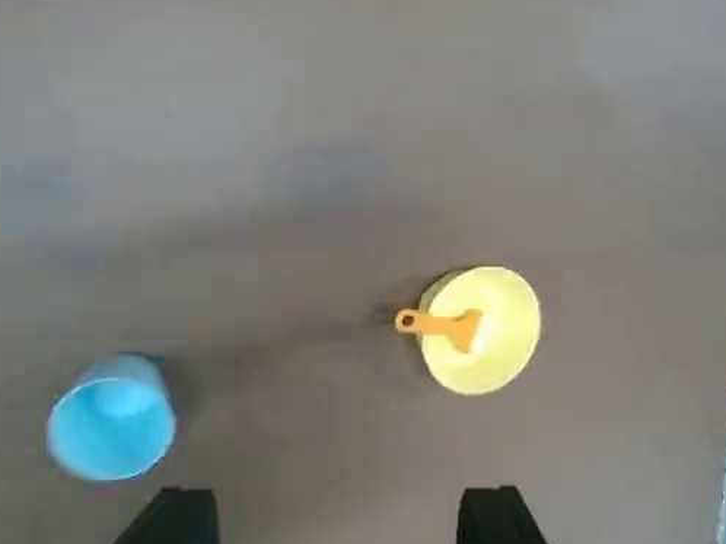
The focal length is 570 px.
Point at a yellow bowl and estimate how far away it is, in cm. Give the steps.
Location: (493, 290)
Endpoints: (480, 267), (480, 393)
Span in pixels = 393 - 267 = 126 px
Real span ~ 11.6 cm
Depth = focal length * real span / span in pixels = 570 * 11.6 / 126 = 52.5 cm
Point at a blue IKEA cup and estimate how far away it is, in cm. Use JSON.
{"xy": [114, 425], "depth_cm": 44.6}
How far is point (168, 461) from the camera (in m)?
0.48
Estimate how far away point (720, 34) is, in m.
0.56
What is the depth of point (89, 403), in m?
0.43
